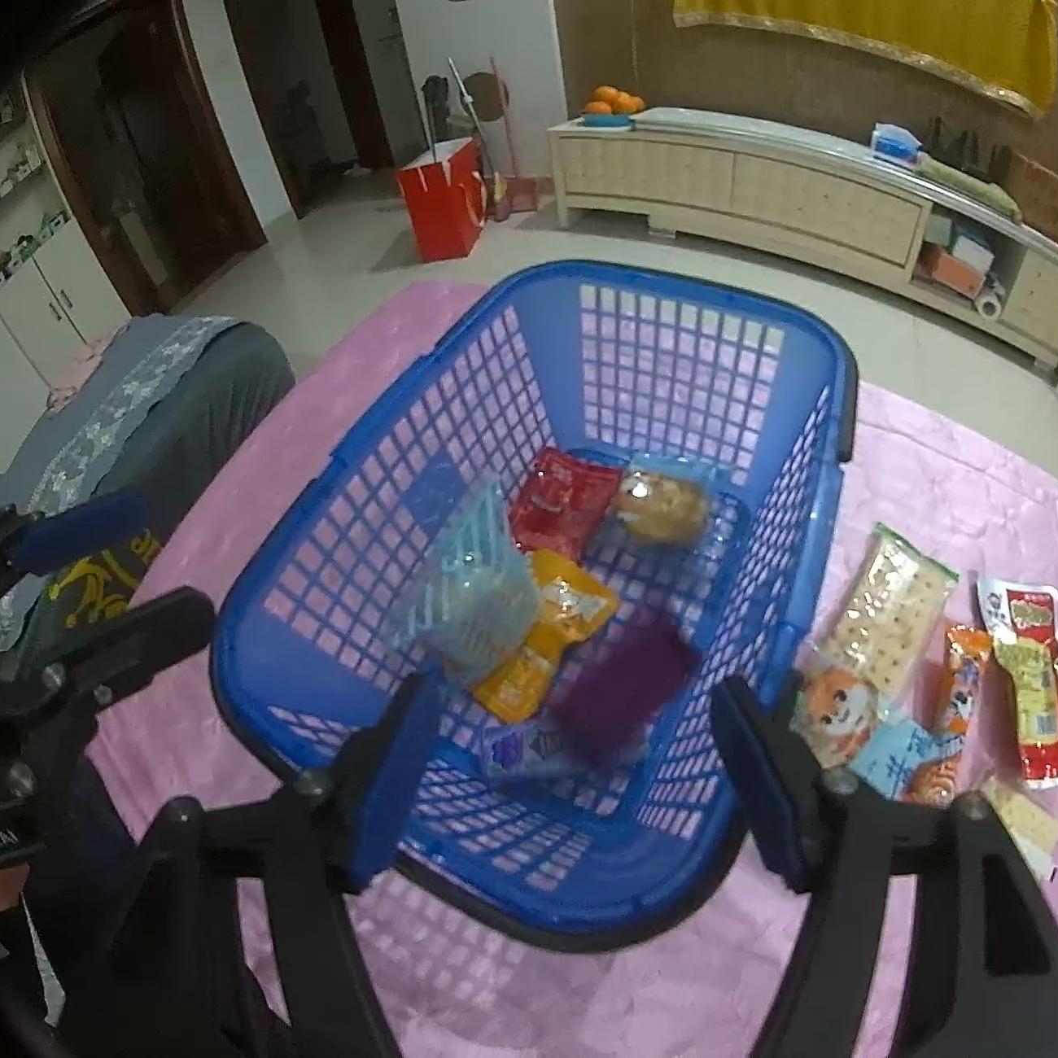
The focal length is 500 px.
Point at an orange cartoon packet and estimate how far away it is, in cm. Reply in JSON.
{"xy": [836, 708], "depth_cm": 18.3}
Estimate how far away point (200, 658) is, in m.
0.27
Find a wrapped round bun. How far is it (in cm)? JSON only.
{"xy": [662, 505], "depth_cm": 26.9}
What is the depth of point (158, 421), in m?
0.46
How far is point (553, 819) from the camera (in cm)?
20.1
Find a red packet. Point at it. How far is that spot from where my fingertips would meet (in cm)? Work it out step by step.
Where the fingertips would meet: at (577, 690), depth ≈ 12.9 cm
Red packet: at (563, 496), depth ≈ 29.4 cm
Ahead = object depth - fingertip depth = 29.4 - 12.9 = 16.5 cm
Right of the fingertips ≈ -0.7 cm
Down from the fingertips ≈ -7.0 cm
Straight-line distance = √(ahead² + right² + down²) = √(16.5² + (-0.7)² + (-7.0)²) = 17.9 cm
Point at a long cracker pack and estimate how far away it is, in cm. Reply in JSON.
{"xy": [889, 611], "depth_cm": 23.5}
